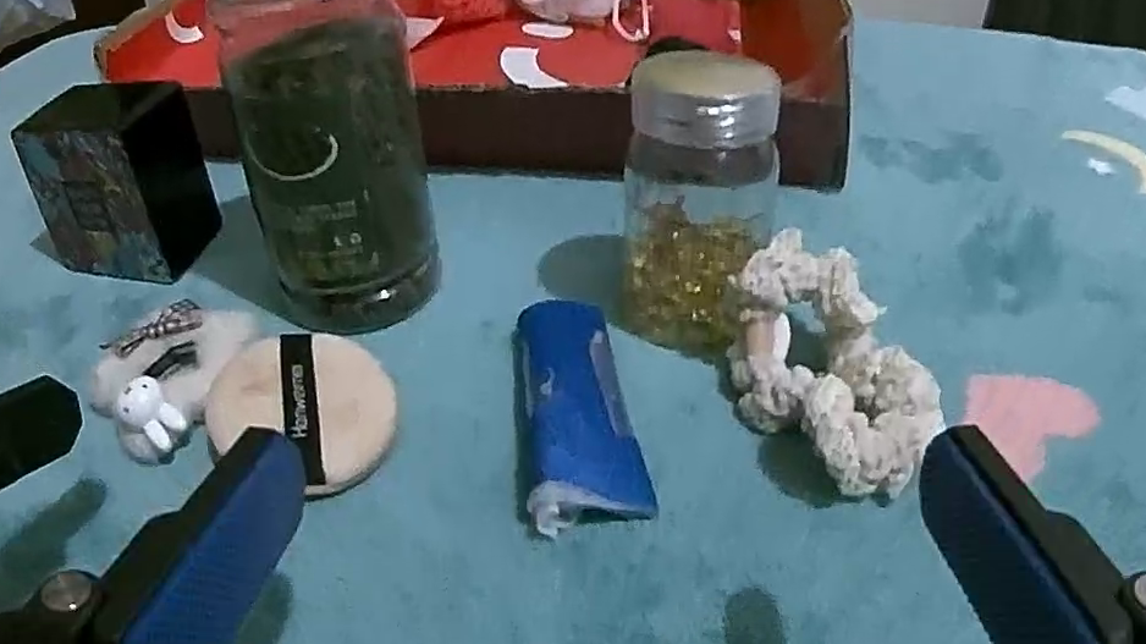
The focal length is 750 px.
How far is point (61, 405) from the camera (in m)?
0.132
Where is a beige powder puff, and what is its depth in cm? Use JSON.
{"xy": [302, 397], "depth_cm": 18.5}
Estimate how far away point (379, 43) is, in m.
0.196
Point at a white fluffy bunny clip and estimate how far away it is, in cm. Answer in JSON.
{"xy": [158, 367], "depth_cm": 19.5}
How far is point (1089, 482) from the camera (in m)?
0.164
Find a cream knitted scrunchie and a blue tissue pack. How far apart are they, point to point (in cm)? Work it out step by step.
Cream knitted scrunchie: pixel (833, 379), depth ≈ 17.8 cm
Blue tissue pack: pixel (583, 422), depth ≈ 17.5 cm
Difference across the image ≈ 6.3 cm
Depth difference = 17.8 - 17.5 = 0.3 cm
Total distance = sqrt(difference across the image^2 + depth difference^2) = sqrt(6.3^2 + 0.3^2) = 6.3 cm
